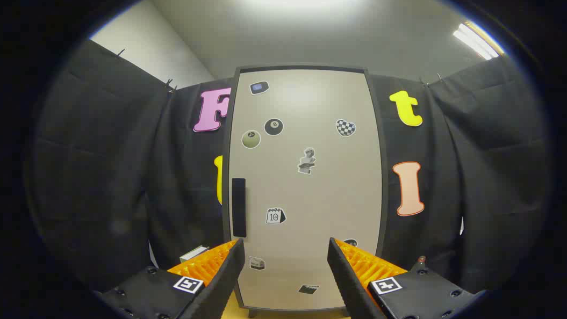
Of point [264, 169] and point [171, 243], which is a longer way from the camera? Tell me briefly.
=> Probably point [171, 243].
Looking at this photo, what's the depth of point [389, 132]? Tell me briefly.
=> 848 millimetres, roughly.
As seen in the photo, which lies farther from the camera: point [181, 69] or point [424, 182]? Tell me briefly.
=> point [181, 69]
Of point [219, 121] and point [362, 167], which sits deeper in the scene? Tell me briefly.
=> My answer is point [219, 121].
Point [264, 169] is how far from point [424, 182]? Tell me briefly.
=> Roughly 859 millimetres.
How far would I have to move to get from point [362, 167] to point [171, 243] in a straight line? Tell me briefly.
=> I get 1182 millimetres.
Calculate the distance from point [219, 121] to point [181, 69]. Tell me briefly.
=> 1122 millimetres
